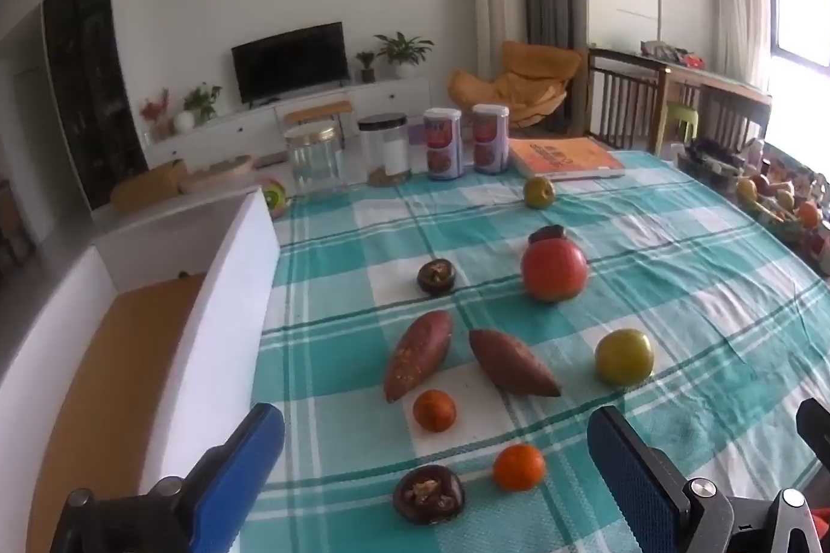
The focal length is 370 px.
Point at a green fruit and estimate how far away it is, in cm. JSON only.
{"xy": [624, 355], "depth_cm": 26.8}
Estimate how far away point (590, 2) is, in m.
1.687
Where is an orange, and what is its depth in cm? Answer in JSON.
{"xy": [520, 464], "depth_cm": 22.1}
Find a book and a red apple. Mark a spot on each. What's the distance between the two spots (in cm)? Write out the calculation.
Book: pixel (557, 159), depth ≈ 61.9 cm
Red apple: pixel (553, 265), depth ≈ 33.7 cm
Offset across the image ≈ 25.2 cm
Depth offset = 61.9 − 33.7 = 28.2 cm
Straight-line distance = √(offset across the image² + depth offset²) = √(25.2² + 28.2²) = 37.8 cm
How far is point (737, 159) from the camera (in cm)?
75.0
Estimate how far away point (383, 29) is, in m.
2.250
